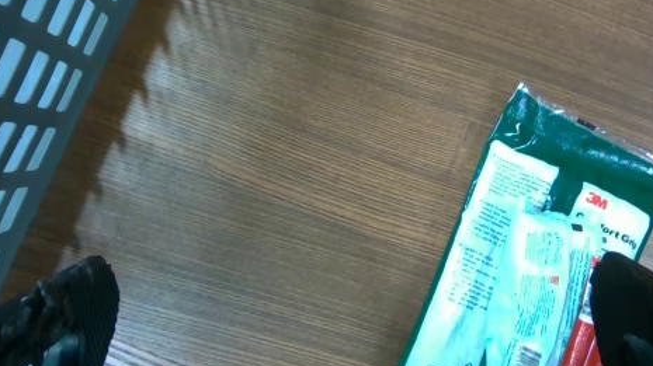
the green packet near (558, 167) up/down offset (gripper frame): 101mm down.
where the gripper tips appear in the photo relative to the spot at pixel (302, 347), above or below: Above.
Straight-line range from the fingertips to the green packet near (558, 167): 271mm.
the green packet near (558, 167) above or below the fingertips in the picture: Above.
